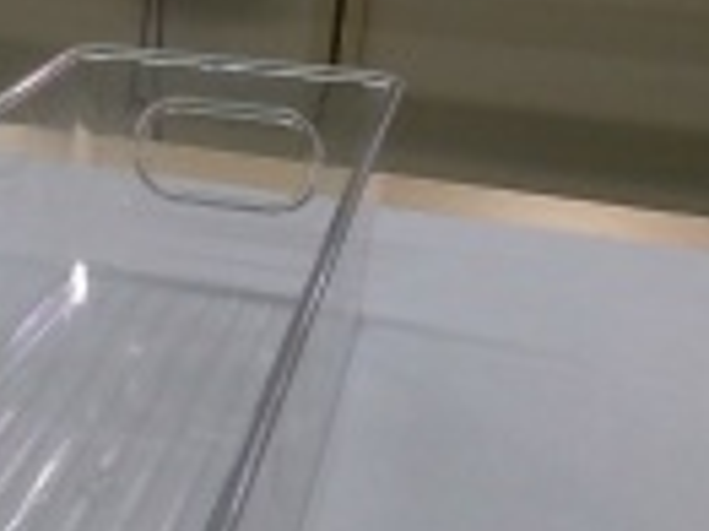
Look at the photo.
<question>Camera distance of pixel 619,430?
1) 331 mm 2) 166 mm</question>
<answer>1)</answer>
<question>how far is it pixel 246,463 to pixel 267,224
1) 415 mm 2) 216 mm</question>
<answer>2)</answer>
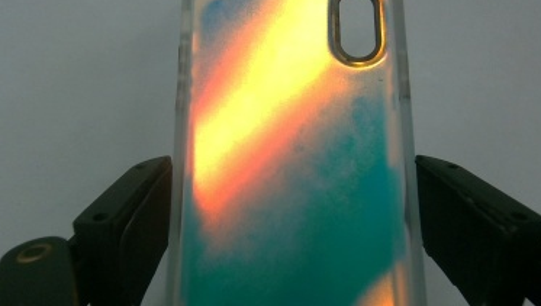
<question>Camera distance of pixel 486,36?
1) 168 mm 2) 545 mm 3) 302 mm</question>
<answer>1)</answer>
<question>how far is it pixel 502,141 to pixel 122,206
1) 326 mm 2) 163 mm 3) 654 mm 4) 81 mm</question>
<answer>2)</answer>
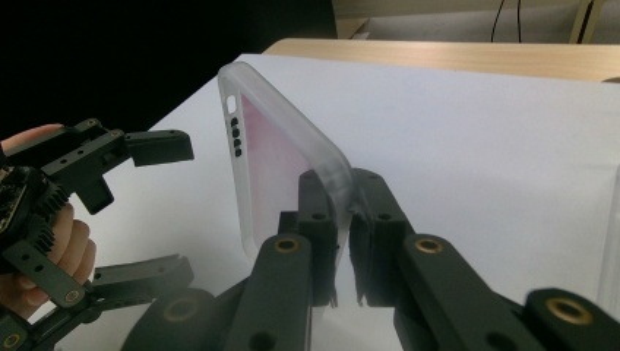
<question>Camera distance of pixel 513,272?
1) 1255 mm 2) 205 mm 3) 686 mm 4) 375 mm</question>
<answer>2)</answer>
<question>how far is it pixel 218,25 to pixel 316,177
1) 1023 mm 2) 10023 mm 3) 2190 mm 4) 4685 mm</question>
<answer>1)</answer>
